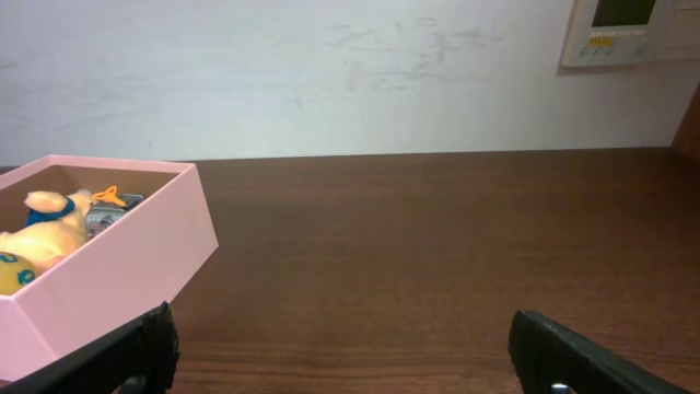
Distance from the end of the fingers to the yellow plush duck at [51, 236], please. Report lengths in m. No need to be exact. Digits only.
=> 0.36
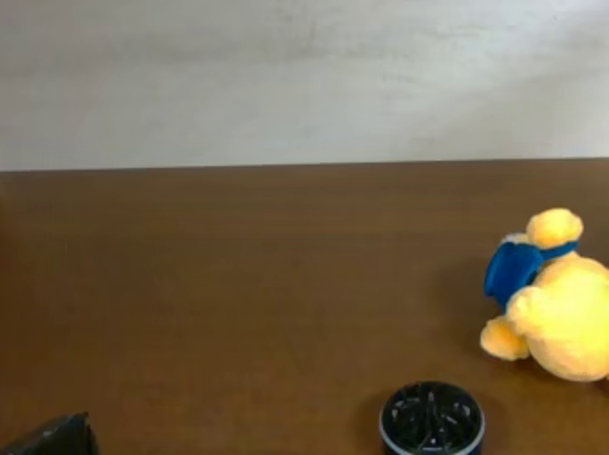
Distance from the end of the fingers to the yellow plush duck at [571, 322], please. Report lengths in m. No need to be exact. Digits only.
=> 0.23
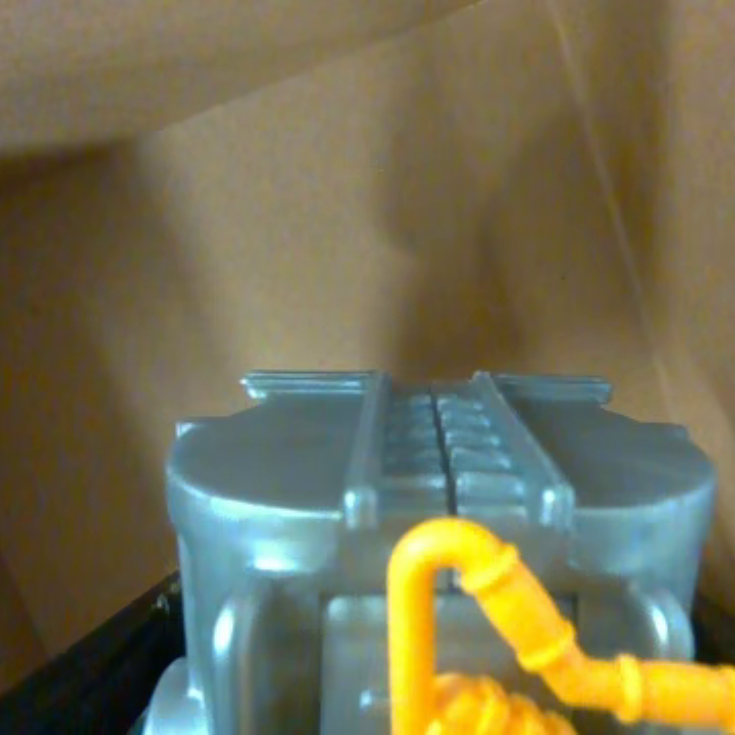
Distance from the end of the fingers to the grey toy machine at [282, 662], please. Report lengths in m. No need to be exact. Digits only.
=> 0.03
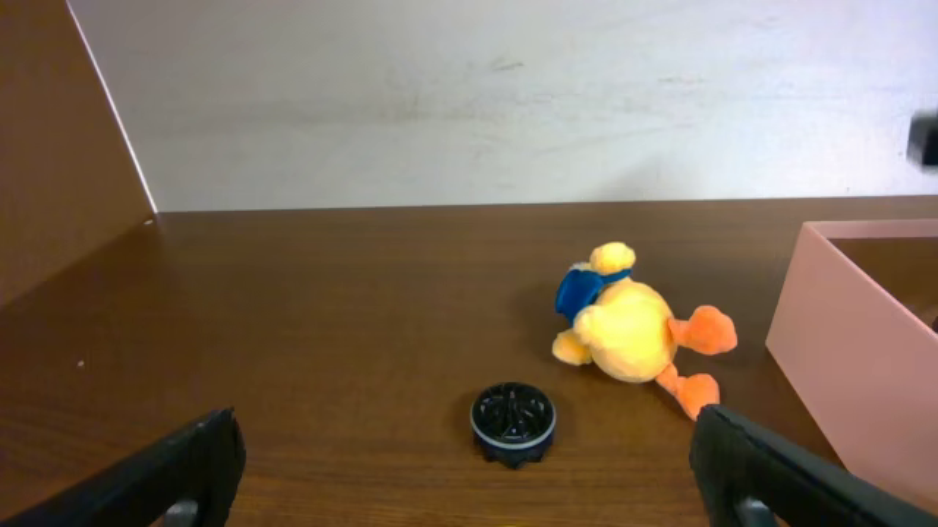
Distance from the end of the fingers to the yellow plush duck at [626, 334], please. Report lengths in m. No need to be exact. Digits only.
=> 0.23
